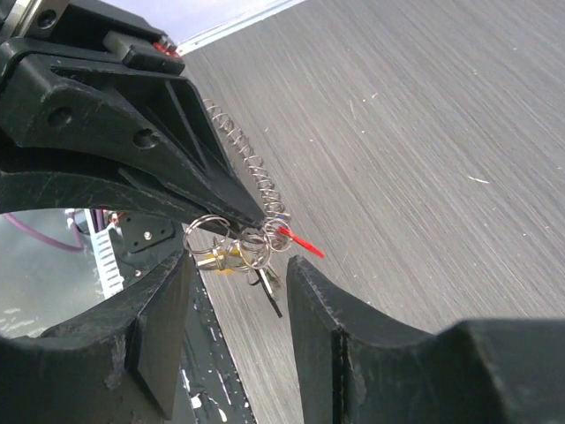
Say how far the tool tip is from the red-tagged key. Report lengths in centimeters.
6.1cm

